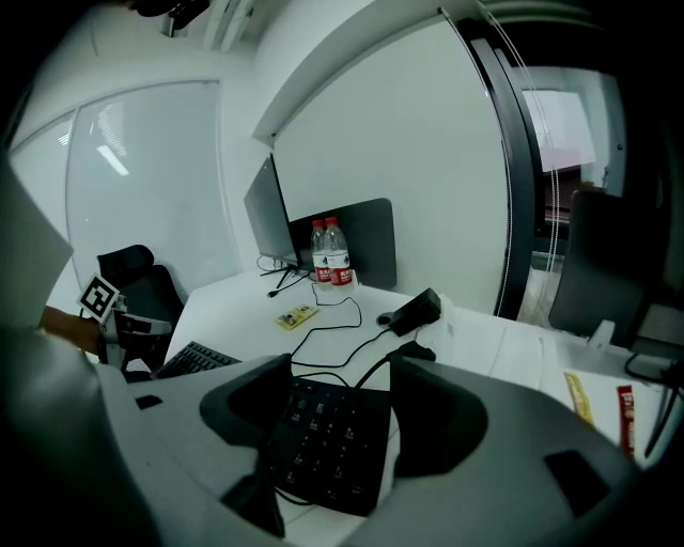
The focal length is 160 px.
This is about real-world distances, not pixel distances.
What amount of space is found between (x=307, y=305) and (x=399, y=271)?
37.3 cm

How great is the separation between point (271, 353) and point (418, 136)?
0.700 metres

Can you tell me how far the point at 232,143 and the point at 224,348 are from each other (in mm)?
1305

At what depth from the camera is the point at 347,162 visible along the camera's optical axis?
60.2cm

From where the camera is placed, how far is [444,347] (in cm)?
16.8

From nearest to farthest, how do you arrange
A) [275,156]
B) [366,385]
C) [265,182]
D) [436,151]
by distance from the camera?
[366,385] → [436,151] → [265,182] → [275,156]

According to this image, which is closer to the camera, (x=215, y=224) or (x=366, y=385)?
(x=366, y=385)

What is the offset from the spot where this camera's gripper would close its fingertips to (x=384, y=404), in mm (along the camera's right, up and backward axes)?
(52, -83, -35)

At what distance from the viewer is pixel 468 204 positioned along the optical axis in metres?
0.366

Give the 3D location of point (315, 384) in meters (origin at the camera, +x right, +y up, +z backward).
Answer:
(-0.032, -0.136, -0.179)

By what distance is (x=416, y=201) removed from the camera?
0.473 meters

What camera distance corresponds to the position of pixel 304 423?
13.0 cm

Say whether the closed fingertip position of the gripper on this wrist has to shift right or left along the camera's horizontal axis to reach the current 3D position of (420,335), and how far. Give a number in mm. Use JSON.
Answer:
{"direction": "right", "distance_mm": 128}

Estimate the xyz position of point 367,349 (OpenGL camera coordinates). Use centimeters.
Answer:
(4.3, -12.5, -25.7)

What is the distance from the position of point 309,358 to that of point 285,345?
0.066m

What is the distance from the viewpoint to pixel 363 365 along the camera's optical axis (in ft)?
0.742

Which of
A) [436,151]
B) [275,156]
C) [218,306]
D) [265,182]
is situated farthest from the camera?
[275,156]

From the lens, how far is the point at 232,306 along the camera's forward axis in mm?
505

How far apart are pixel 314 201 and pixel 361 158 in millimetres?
366

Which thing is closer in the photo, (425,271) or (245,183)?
(425,271)

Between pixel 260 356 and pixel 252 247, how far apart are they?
983 millimetres

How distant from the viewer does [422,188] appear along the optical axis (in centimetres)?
44.4

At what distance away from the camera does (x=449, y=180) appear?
0.379 meters

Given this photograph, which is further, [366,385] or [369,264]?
[369,264]

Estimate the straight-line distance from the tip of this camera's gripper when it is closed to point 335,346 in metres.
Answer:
0.186

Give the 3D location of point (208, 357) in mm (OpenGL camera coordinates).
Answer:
(-253, -156, -237)

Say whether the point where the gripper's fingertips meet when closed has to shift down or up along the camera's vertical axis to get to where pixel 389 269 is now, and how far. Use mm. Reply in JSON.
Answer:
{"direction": "up", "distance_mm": 68}
